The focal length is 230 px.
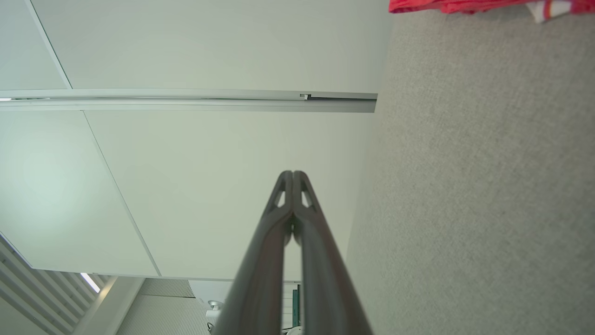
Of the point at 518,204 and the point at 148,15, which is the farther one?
the point at 148,15

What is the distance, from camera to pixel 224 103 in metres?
0.738

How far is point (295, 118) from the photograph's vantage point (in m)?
0.764

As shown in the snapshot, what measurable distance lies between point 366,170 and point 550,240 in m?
0.333

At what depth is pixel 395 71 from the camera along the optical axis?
322 mm

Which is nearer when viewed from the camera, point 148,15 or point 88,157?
point 148,15

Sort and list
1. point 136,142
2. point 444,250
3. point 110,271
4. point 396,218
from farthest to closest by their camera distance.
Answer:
point 110,271 > point 136,142 > point 396,218 > point 444,250

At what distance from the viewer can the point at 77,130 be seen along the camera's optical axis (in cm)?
79.7

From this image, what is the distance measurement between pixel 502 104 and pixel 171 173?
0.990 meters

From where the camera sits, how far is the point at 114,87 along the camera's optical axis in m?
0.719

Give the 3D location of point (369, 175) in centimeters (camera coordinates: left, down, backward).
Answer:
(-13.8, 2.0, -43.2)

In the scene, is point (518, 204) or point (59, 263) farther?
point (59, 263)

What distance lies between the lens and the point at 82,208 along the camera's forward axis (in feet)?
3.332

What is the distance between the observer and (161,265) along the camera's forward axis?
125.5 centimetres

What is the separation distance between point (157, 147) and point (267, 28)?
58.0cm

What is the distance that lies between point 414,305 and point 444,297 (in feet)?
0.204

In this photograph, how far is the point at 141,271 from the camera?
4.242 feet

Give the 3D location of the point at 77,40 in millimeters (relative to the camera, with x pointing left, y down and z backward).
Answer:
(648, -367, -637)

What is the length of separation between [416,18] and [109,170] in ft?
3.628

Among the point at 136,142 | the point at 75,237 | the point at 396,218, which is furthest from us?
the point at 75,237

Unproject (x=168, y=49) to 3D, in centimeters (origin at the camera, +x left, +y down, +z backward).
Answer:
(37.1, -33.7, -65.1)

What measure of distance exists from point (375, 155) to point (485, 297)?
0.260 metres

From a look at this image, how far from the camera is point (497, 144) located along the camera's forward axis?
155mm
